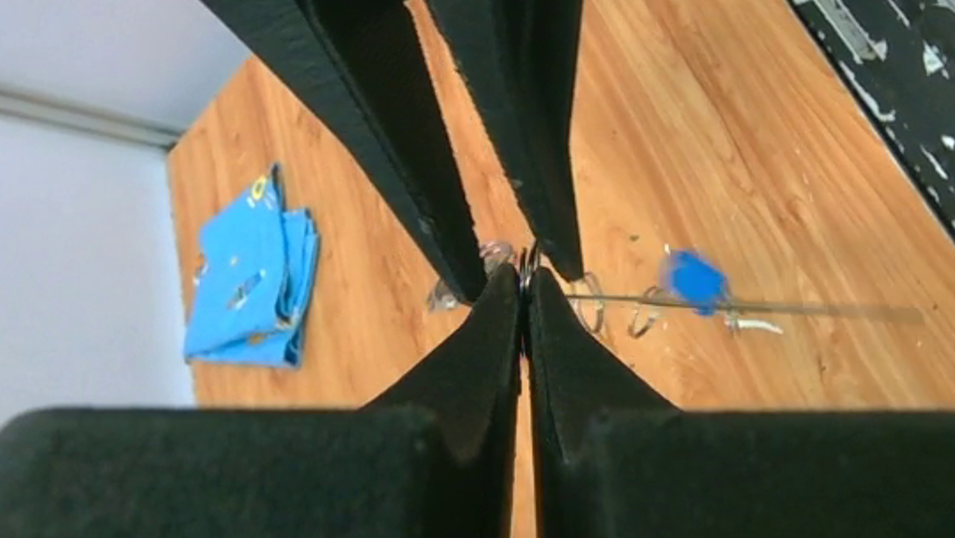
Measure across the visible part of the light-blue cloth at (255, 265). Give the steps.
Actual size ≈ 18.9 cm
Edge pixels: (241, 361), (270, 170)
Size in pixels = √((270 − 241)² + (361 − 170)²) = 193 px
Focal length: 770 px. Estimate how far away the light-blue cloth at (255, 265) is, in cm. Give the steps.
Distance from the camera = focal length × actual size ÷ size in pixels = 770 × 18.9 ÷ 193 = 75.4 cm
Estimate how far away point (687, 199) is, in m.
0.467
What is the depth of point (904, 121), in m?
0.392
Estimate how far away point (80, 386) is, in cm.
76.1
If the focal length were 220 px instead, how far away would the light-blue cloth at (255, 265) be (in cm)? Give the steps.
Distance from the camera = focal length × actual size ÷ size in pixels = 220 × 18.9 ÷ 193 = 21.5 cm
